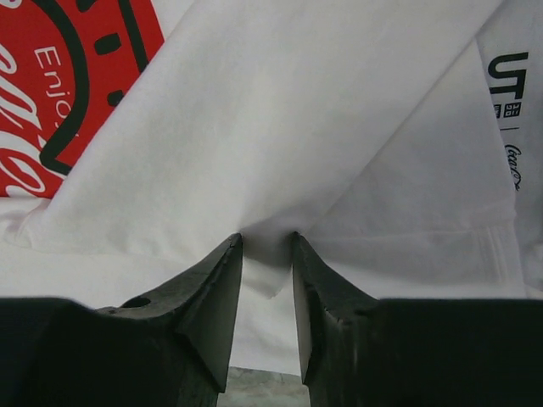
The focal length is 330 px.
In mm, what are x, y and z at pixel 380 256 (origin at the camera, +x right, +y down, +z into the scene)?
(46, 24, 149)

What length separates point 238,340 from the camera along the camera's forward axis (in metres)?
0.195

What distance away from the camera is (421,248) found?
0.465 ft

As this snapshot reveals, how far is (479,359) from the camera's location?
30 mm

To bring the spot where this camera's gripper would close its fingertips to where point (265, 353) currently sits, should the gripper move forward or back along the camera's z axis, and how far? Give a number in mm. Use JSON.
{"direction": "forward", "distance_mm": 45}

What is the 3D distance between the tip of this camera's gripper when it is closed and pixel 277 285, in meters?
0.027

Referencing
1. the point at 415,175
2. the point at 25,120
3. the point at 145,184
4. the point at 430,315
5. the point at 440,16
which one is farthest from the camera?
the point at 25,120

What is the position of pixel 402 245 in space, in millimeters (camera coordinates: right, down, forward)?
(54, 19, 143)

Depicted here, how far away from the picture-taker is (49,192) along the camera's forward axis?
7.48 inches

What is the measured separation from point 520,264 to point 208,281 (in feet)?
0.403

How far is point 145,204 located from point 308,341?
111mm

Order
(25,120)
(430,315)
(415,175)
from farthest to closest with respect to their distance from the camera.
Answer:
(25,120)
(415,175)
(430,315)

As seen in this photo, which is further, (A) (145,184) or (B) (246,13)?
(A) (145,184)

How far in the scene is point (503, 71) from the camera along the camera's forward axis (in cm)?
10.9

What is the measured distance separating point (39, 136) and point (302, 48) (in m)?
0.148

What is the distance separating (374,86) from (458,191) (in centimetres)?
5.2

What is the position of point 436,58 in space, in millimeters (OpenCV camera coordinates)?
(54, -49, 113)

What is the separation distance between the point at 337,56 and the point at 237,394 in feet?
0.688

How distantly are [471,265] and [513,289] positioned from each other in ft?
0.065

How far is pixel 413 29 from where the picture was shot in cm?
11.2

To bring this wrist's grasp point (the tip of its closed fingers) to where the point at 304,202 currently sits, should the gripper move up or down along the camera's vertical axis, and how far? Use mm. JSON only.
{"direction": "up", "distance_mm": 18}

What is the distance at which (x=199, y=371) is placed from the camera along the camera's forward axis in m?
0.078

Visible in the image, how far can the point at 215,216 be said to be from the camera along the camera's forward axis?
0.514ft

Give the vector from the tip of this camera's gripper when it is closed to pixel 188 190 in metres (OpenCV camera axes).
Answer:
(-0.036, -0.024, 0.006)

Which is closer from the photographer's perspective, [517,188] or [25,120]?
[517,188]

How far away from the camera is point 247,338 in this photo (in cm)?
19.2

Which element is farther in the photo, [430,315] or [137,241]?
[137,241]
